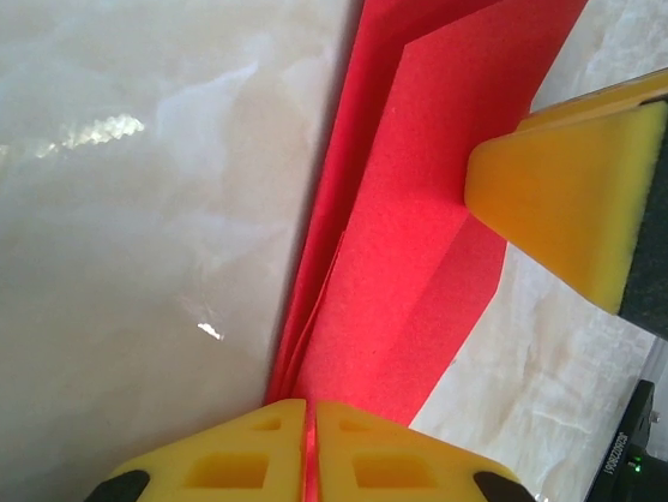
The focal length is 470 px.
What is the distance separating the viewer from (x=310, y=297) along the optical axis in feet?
0.307

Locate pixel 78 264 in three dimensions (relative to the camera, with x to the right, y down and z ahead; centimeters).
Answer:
(-3.5, 0.2, 6.3)

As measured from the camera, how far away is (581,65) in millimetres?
197

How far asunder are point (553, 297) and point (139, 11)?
200 mm

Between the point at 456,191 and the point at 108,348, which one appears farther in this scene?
the point at 456,191

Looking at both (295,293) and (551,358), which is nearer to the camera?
(295,293)

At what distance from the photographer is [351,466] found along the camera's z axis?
6.7 cm

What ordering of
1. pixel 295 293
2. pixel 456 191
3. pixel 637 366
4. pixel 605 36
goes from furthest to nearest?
pixel 637 366 > pixel 605 36 > pixel 456 191 > pixel 295 293

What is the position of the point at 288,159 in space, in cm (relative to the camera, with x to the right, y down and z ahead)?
(-0.8, -1.7, 8.7)

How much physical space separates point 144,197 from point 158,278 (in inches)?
0.49

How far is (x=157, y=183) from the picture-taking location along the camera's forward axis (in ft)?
0.225

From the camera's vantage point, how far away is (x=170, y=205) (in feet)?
0.232

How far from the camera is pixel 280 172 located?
0.280ft

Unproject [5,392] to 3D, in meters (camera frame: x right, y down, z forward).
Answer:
(-0.042, 0.018, 0.058)

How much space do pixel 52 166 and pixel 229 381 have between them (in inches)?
1.81

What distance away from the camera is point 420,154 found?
0.109 meters

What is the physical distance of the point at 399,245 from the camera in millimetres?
111

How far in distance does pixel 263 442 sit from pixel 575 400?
9.80 inches

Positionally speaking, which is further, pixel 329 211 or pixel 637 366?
pixel 637 366

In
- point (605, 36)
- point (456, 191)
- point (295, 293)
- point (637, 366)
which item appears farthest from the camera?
point (637, 366)

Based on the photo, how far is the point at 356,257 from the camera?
0.329 feet

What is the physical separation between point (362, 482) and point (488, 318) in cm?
10.4

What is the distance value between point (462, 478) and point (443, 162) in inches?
2.92
